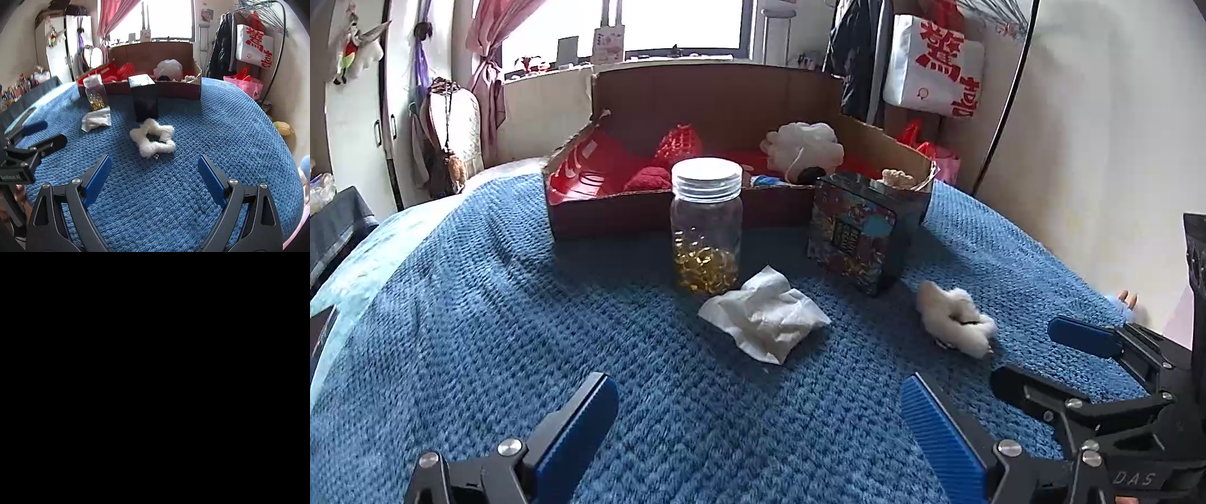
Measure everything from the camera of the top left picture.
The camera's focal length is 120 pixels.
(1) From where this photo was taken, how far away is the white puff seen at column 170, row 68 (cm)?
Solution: 33.9 cm
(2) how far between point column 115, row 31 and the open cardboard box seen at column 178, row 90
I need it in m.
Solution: 2.291 m
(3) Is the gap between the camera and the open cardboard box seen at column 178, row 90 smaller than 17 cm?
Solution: no
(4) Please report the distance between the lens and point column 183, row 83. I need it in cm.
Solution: 24.5 cm
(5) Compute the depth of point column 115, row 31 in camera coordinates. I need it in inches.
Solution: 65.5 in
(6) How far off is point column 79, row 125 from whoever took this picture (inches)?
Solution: 8.3 in
